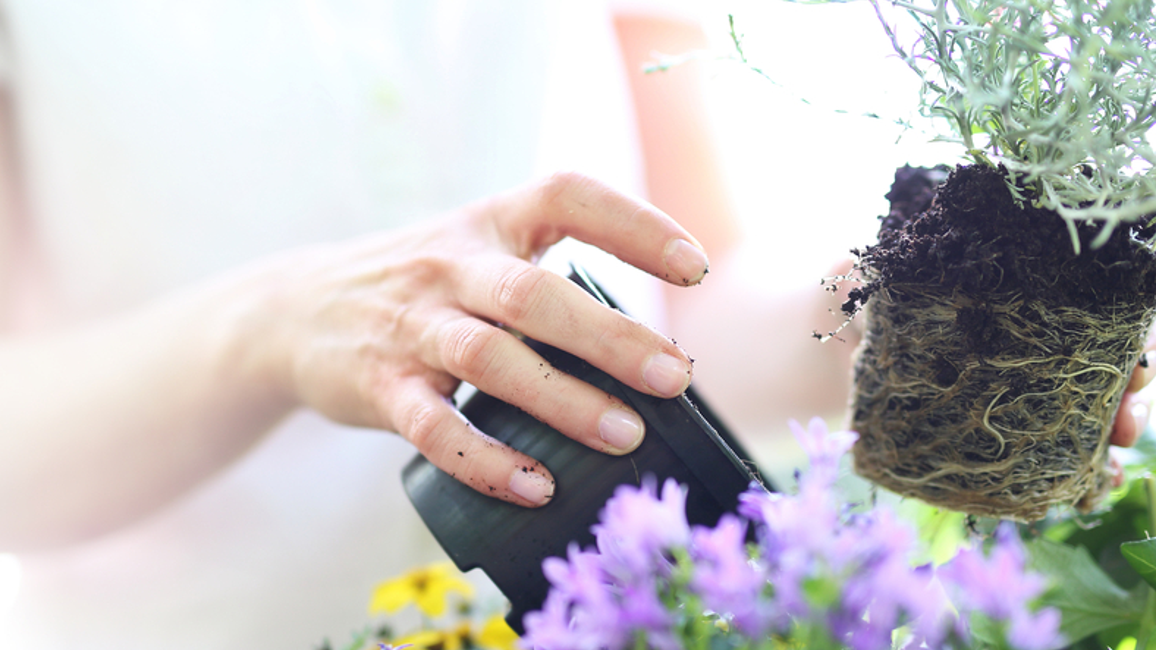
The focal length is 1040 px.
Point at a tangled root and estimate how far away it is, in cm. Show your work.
Pixel: (999, 351)
Edge pixels: (944, 506), (1046, 210)
Size in the image = sqrt((1046 - 944)^2 + (506 - 210)^2) = 313 px
Actual size ≈ 9.6 cm
Distance = focal length * actual size / size in the image = 1040 * 9.6 / 313 = 31.9 cm
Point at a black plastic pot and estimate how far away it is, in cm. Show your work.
Pixel: (575, 479)
Edge pixels: (432, 528), (725, 429)
Size in the image = sqrt((725 - 432)^2 + (528 - 429)^2) = 309 px
Actual size ≈ 9.4 cm
Distance = focal length * actual size / size in the image = 1040 * 9.4 / 309 = 31.6 cm
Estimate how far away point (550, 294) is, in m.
0.330
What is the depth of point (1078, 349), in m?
0.309
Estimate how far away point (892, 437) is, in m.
0.355
